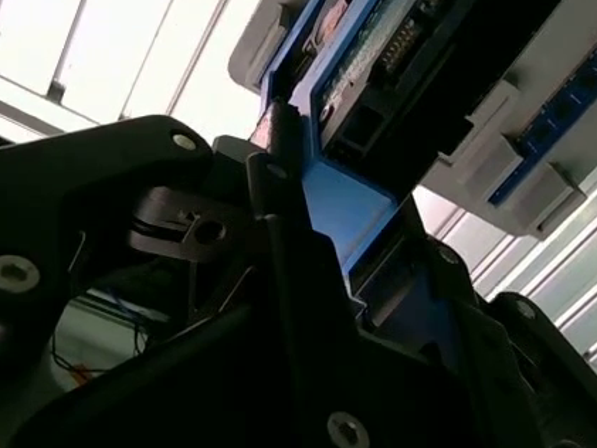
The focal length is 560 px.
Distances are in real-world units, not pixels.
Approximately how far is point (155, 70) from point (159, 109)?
0.023m

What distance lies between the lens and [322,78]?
150 mm

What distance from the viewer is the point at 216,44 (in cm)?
28.8

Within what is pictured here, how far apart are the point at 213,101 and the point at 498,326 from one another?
0.236 m

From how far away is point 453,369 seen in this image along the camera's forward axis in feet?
0.299

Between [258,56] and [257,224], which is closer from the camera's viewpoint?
[257,224]

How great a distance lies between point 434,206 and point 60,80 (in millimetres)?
226

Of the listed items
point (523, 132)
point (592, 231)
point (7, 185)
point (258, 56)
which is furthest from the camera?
point (592, 231)

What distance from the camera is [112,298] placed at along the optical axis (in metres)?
1.173

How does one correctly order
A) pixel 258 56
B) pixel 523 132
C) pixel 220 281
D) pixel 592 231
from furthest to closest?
pixel 592 231 > pixel 523 132 > pixel 258 56 > pixel 220 281

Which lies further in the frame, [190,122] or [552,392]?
[190,122]

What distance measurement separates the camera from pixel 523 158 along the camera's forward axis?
0.954 feet

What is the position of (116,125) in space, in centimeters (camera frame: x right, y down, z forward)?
(-3.4, -1.8, 10.3)

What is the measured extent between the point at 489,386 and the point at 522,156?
23.1cm

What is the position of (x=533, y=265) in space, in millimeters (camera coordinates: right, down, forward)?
(151, 27, 363)

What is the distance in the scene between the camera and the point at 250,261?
0.306 ft

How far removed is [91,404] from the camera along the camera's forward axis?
6.2 centimetres

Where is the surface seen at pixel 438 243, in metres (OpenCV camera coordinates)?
(0.032, 0.004, 0.128)

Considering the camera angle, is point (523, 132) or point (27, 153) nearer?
point (27, 153)

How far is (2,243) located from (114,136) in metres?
0.034

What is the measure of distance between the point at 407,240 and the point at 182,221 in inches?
2.10

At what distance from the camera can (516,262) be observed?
0.363 m

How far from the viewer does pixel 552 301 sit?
0.379 m
